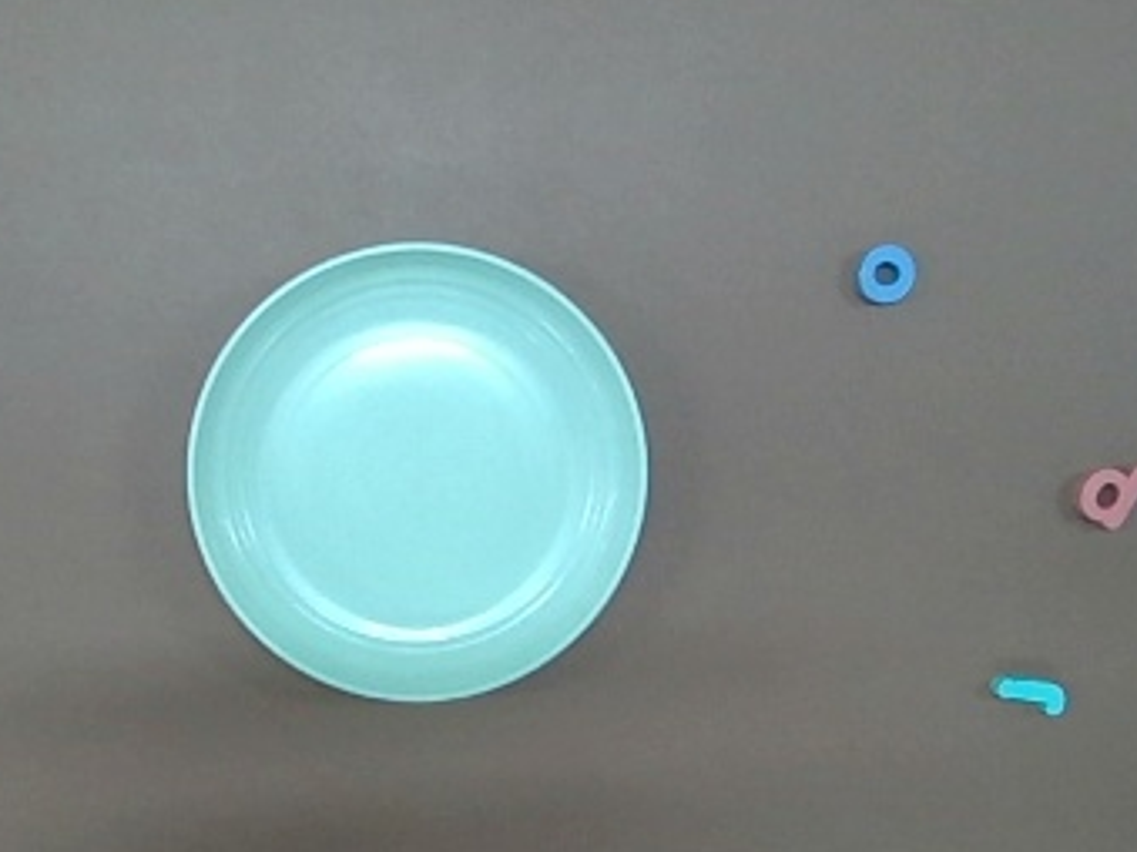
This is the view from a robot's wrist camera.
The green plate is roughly 197 mm across.
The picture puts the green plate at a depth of 579 mm.
